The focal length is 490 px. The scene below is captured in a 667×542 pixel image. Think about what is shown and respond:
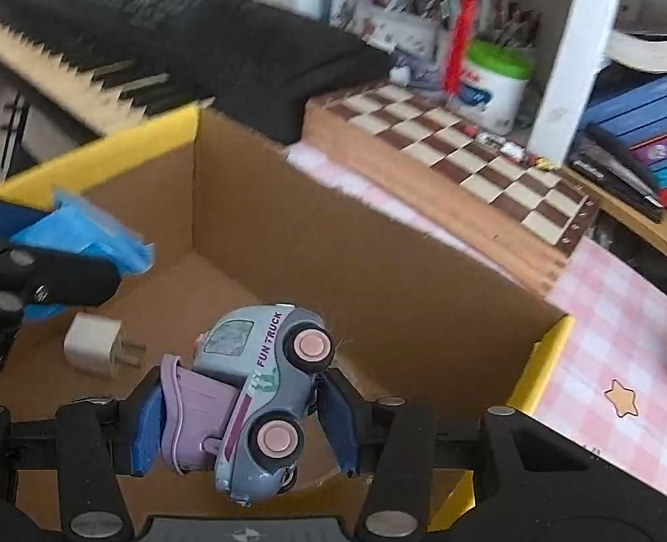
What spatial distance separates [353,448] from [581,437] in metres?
0.275

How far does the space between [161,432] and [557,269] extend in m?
0.350

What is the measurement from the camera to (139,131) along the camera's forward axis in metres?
0.250

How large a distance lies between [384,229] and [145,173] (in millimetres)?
140

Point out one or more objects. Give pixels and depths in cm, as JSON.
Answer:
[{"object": "bag", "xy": [88, 233], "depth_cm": 15.4}, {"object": "pink checked tablecloth", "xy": [618, 324], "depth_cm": 39.3}, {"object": "box", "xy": [328, 244], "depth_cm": 26.9}, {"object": "white plug adapter", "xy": [93, 340], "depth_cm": 25.1}, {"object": "grey-blue toy truck", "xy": [259, 392], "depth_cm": 12.1}]

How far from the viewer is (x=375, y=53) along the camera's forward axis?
0.571 metres

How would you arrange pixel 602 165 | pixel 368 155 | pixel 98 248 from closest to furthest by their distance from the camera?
pixel 98 248
pixel 368 155
pixel 602 165

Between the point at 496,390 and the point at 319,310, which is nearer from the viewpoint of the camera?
the point at 496,390

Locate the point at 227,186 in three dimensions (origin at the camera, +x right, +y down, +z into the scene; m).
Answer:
(-0.064, -0.051, 0.295)

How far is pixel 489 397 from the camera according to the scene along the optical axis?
0.246 meters

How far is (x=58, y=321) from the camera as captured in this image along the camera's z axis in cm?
27.3

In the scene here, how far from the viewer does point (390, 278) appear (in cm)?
25.3

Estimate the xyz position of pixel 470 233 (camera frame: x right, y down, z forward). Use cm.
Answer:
(11.8, -3.1, 41.6)

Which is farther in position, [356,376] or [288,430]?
[356,376]

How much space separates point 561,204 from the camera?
0.425 meters

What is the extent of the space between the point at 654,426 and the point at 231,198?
35.7 cm

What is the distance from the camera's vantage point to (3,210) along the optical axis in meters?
0.143

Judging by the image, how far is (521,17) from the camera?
62.7 centimetres
